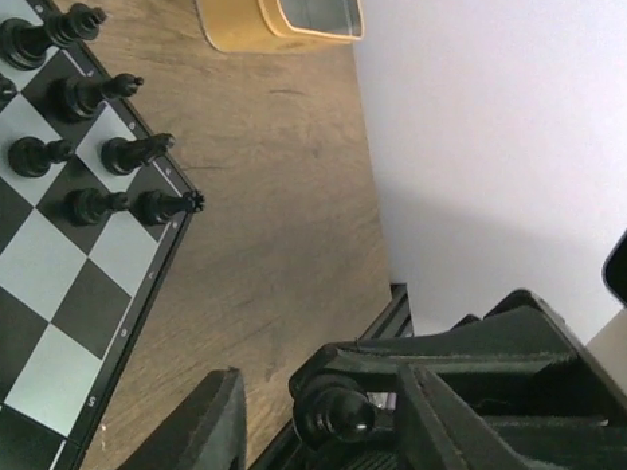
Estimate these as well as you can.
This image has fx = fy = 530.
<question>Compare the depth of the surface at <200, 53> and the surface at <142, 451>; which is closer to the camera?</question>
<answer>surface at <142, 451></answer>
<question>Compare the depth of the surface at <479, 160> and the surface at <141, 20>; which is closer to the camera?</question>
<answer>surface at <141, 20></answer>
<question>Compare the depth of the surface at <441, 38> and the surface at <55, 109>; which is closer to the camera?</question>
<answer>surface at <55, 109></answer>
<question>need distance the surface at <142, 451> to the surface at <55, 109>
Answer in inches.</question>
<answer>7.4</answer>
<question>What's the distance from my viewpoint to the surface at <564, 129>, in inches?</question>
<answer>23.9</answer>
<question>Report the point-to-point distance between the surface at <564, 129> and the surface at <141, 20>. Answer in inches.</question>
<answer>19.9</answer>
